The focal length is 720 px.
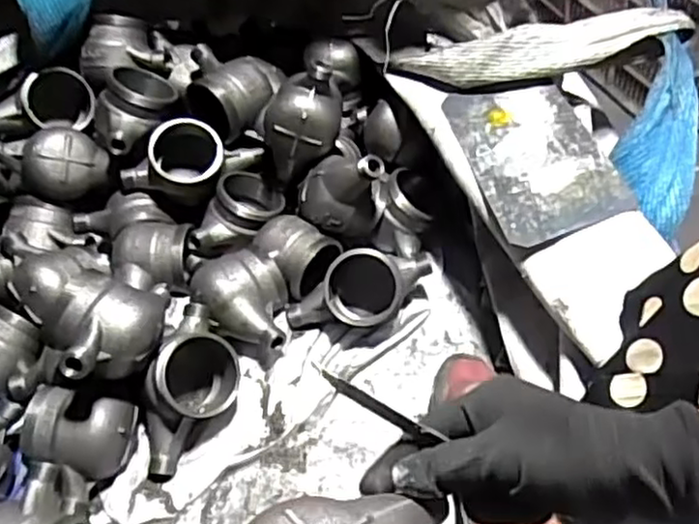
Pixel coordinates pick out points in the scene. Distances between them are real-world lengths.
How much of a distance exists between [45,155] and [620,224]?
0.61 meters

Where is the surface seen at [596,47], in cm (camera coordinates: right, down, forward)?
(25.4, -22.1, 72.3)

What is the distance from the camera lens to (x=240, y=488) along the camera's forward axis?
68.1cm

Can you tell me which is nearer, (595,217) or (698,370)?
(698,370)

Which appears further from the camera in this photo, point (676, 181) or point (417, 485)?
point (676, 181)

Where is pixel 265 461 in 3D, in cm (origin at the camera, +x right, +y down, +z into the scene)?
(-8.0, 19.2, 69.4)

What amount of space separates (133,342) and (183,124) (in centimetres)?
28.2

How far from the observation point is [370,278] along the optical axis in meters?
0.80

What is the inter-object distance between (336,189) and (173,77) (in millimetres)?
267

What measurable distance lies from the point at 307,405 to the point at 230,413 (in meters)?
0.08

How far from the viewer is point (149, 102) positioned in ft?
2.70

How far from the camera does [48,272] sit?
29.54 inches

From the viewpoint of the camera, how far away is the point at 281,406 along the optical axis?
722 mm

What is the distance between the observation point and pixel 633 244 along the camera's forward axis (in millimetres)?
606

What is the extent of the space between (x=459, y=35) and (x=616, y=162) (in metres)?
0.26

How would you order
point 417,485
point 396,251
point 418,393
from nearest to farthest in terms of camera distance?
point 417,485
point 418,393
point 396,251

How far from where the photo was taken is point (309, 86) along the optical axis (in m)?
0.77

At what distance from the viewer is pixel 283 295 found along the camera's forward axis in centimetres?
78.0

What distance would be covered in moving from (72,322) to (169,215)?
25.0 cm

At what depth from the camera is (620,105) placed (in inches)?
48.39

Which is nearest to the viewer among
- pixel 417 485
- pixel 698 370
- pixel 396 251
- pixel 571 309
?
pixel 417 485

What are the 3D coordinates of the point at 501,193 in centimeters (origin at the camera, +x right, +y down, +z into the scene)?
(14.5, -6.5, 67.5)

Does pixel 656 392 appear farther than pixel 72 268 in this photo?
No
